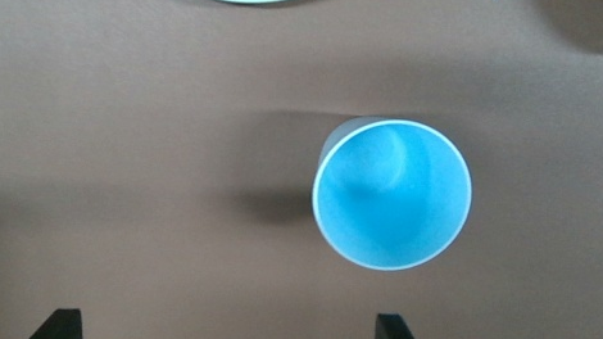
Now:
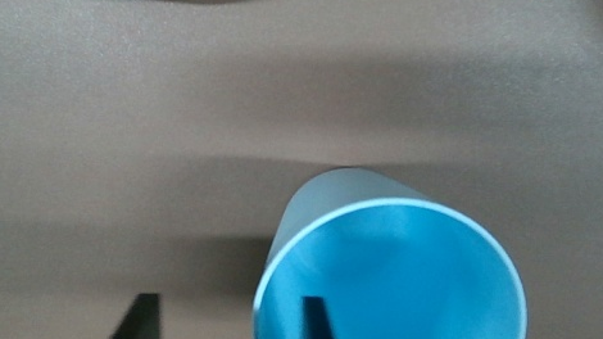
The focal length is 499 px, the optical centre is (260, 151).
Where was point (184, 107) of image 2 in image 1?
[254, 77]
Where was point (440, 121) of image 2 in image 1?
[427, 84]
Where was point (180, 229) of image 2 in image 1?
[251, 161]
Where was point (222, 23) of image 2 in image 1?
[280, 21]
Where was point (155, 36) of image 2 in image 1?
[236, 30]
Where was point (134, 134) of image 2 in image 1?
[220, 96]
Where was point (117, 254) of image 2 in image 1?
[207, 179]
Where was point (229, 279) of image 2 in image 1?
[284, 195]
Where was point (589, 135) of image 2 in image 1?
[529, 93]
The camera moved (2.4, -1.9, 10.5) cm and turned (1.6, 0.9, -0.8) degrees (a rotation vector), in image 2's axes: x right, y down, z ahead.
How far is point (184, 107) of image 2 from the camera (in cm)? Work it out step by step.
Same point in image 1: (254, 77)
Lens distortion: small
With the camera's turn undone = (254, 77) rotated by (-1.6, -0.9, 0.8) degrees = (247, 91)
Parallax in x = 247 - 184 = 63 px
Pixels from centre = 247 - 260 = -13 px
Depth = (focal length * move right - pixels from centre * move ahead) / parallax = (499 * 2.4 - (-13) * 10.5) / 63 = (1197.6 - (-136.5)) / 63 = 1334.1 / 63 = 21.2 cm
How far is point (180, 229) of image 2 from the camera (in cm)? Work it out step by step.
Same point in image 1: (251, 161)
Lens distortion: small
With the camera's turn undone = (251, 161) rotated by (-1.6, -0.9, 0.8) degrees = (243, 175)
Parallax in x = 243 - 180 = 63 px
Pixels from centre = 243 - 260 = -17 px
Depth = (focal length * move right - pixels from centre * move ahead) / parallax = (499 * 2.4 - (-17) * 10.5) / 63 = (1197.6 - (-178.5)) / 63 = 1376.1 / 63 = 21.8 cm
